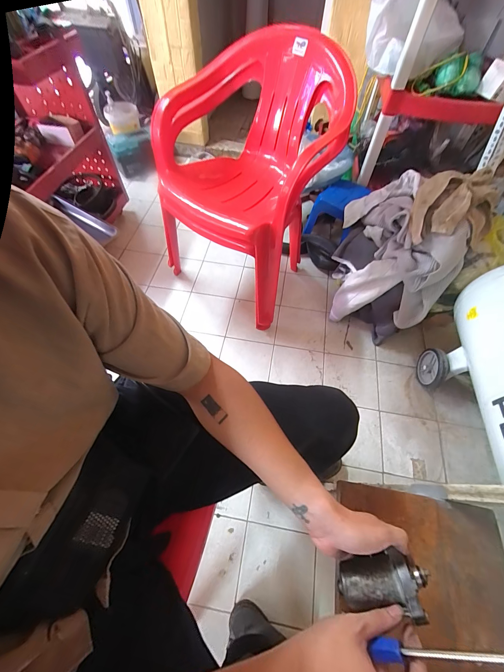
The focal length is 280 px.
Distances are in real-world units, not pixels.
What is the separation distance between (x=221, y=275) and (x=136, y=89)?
1.086 metres

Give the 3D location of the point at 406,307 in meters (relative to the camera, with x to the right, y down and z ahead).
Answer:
(0.525, -0.098, 0.954)

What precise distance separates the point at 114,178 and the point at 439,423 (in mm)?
1641

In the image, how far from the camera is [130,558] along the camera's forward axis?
37.9cm

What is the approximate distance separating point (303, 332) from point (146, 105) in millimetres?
1459

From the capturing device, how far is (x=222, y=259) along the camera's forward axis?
1.352 metres

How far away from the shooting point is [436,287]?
2.845 feet

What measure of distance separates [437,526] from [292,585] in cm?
46.4

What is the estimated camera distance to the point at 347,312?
1086 millimetres

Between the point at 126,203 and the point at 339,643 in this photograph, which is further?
the point at 126,203

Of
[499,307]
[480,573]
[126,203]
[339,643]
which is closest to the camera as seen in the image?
[339,643]

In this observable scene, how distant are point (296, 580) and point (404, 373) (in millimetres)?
731

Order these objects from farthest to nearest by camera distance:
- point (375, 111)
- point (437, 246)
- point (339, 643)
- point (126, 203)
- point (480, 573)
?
point (126, 203), point (375, 111), point (437, 246), point (480, 573), point (339, 643)

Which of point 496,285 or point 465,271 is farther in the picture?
point 465,271

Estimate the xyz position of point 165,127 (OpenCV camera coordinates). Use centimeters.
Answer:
(-26.3, -63.5, 85.6)

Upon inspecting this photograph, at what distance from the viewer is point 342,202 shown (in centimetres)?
118.9

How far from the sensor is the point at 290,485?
14.36 inches

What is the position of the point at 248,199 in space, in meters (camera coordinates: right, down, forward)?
(-0.013, -0.441, 0.910)

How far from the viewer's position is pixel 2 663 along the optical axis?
0.878 feet

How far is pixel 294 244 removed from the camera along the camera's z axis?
3.894ft

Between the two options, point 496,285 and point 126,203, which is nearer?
point 496,285

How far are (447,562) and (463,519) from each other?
0.074 metres

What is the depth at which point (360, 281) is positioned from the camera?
1.013m
